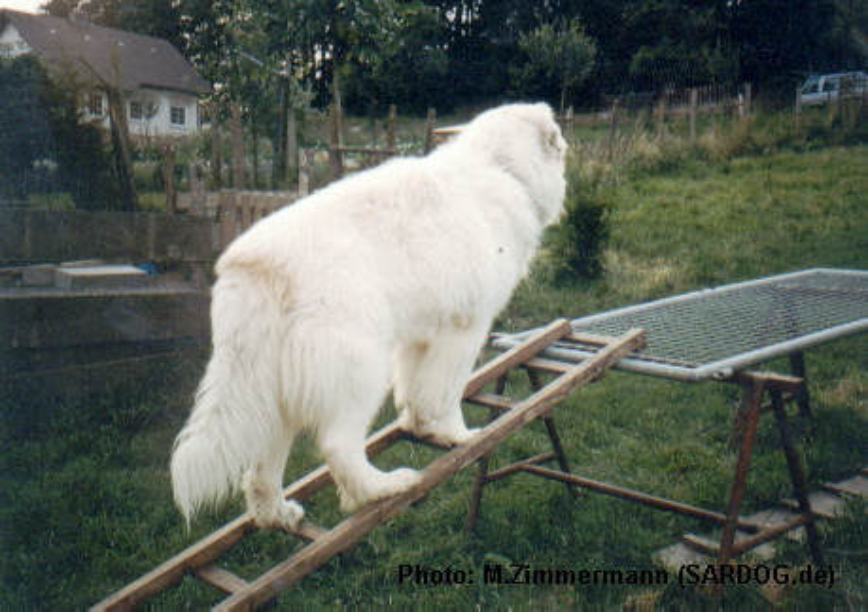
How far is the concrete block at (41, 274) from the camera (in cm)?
474.6
